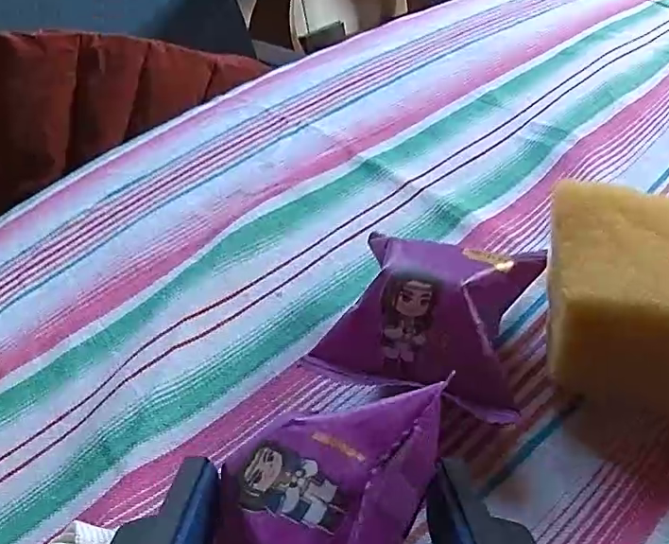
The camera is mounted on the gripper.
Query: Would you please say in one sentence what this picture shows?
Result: Two purple packets with cartoon figures on them and a yellow sponge-like block rest on a colourful cloth, with dark gripper fingers at the bottom edge.
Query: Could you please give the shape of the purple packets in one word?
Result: Pyramid
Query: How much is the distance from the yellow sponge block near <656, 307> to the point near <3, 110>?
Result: ~42.4cm.
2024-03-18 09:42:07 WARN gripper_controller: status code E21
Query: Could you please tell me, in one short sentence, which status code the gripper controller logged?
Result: The gripper controller logged status code E21.
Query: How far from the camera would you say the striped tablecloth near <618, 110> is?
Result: ~26.1cm.
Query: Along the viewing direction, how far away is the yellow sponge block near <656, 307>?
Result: ~12.4cm.
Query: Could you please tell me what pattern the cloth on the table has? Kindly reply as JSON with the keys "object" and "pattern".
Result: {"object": "cloth", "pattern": "stripes"}
